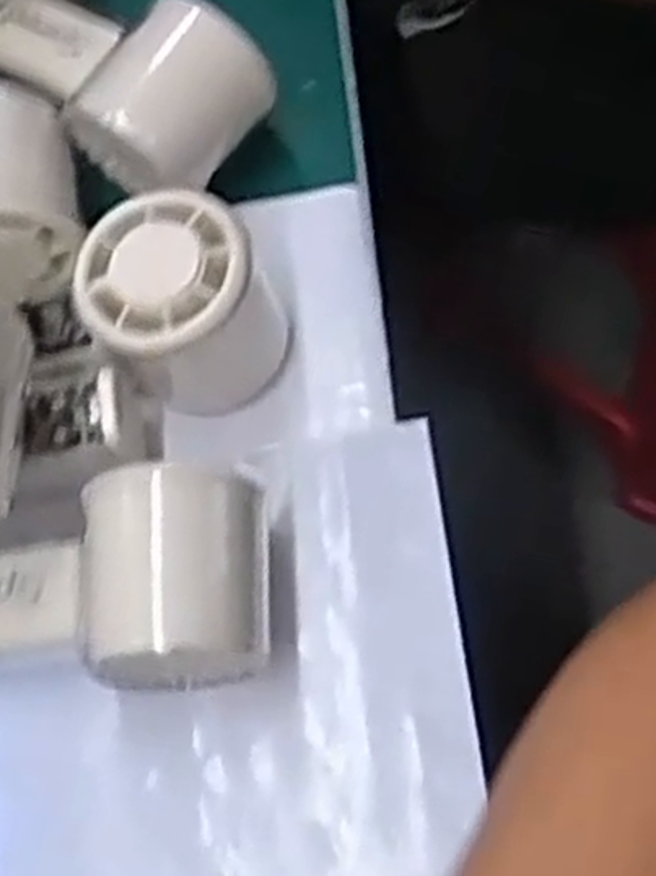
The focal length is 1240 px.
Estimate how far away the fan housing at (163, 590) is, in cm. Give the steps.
Opposite edges: (173, 462), (173, 688)
Real span ≈ 6.9 cm
Apparent span = 688 − 462 = 226 px
Depth = focal length × real span ÷ apparent span = 1240 × 6.9 ÷ 226 = 37.9 cm
